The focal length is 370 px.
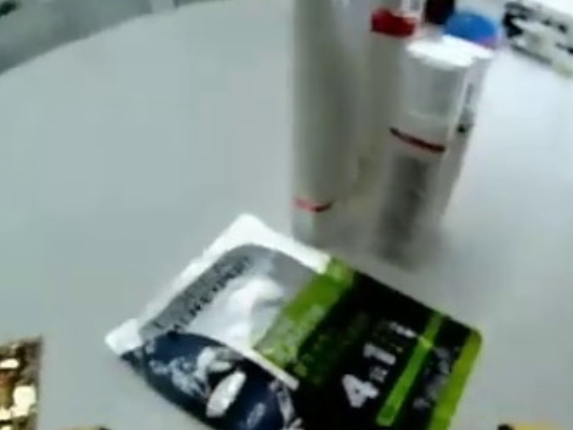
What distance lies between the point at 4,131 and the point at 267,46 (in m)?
0.41

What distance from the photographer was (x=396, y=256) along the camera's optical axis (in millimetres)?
210

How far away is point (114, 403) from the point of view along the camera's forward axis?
0.474ft

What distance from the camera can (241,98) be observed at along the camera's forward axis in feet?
1.26

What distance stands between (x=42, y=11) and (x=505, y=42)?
51.17 inches

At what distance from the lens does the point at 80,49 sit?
675 mm

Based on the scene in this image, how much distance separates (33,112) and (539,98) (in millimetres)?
762

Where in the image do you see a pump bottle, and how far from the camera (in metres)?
[396,11], 0.168 metres

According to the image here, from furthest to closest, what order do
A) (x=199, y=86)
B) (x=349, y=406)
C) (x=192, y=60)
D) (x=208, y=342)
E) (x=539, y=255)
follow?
1. (x=192, y=60)
2. (x=199, y=86)
3. (x=539, y=255)
4. (x=208, y=342)
5. (x=349, y=406)

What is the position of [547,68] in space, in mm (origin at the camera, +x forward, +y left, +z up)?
(676, -615, 382)

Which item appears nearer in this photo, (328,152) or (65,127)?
(328,152)

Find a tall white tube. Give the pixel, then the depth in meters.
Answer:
(323, 70), 0.146 meters

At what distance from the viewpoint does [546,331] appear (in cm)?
17.1

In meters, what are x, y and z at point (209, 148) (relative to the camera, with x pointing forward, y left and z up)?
(0.304, 0.064, 0.057)

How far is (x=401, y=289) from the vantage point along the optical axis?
19.6 cm

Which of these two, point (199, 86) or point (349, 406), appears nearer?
point (349, 406)

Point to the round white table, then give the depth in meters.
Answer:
(47, 194), 0.269 meters

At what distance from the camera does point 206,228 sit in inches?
9.11

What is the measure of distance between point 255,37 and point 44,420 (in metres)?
0.62

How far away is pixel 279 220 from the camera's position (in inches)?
9.36

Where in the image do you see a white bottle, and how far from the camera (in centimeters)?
[417, 143], 15.7 centimeters

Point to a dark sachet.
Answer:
[298,364]
